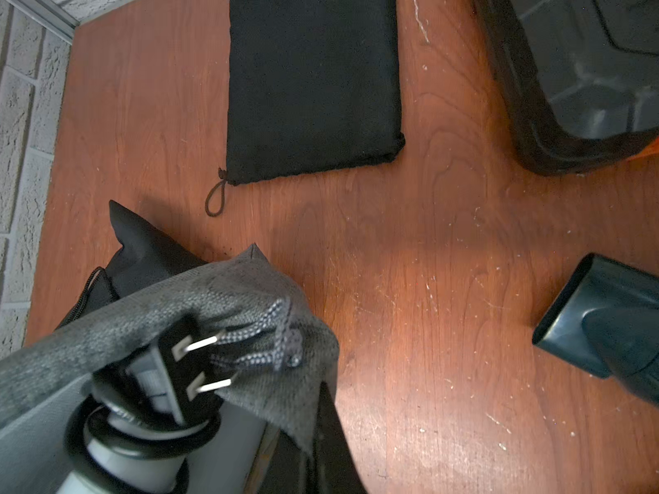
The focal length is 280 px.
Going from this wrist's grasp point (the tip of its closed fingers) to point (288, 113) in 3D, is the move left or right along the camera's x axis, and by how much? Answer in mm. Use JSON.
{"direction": "left", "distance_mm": 41}

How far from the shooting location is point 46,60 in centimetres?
49.3

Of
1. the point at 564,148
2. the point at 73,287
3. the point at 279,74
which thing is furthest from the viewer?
the point at 73,287

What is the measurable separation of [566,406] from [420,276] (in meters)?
0.133

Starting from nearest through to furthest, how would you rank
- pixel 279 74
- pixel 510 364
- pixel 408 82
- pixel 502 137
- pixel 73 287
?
pixel 510 364 → pixel 502 137 → pixel 408 82 → pixel 279 74 → pixel 73 287

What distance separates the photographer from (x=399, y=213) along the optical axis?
270 millimetres

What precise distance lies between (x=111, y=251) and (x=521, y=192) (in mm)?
491

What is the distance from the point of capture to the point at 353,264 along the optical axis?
0.902 ft

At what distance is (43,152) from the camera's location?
509mm

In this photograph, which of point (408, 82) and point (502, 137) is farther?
point (408, 82)

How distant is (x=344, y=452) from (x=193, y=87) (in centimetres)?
44.2

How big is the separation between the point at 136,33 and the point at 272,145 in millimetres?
357

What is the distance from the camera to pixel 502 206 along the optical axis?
247 millimetres

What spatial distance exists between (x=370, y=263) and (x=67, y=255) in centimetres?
46.1

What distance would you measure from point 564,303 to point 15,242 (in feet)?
2.569

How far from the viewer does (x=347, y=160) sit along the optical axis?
0.914 ft

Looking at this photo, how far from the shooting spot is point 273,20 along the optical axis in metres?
0.336

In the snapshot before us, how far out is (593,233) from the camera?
22.7cm

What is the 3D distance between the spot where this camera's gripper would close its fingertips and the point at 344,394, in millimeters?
185

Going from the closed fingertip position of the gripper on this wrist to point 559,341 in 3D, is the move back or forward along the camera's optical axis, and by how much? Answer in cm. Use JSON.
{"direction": "forward", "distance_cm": 9.5}

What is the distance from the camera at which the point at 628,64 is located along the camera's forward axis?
0.166 meters

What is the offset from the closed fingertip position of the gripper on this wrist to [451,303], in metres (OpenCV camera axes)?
(0.111, -0.004, 0.153)

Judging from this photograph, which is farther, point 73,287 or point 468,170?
point 73,287

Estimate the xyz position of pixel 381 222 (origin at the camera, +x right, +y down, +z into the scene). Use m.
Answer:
(0.049, -0.022, 0.274)

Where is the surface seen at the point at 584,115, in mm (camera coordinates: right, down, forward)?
(148, -72, 171)

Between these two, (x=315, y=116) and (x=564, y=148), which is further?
(x=315, y=116)

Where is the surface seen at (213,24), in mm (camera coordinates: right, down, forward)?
(-166, -296, 380)
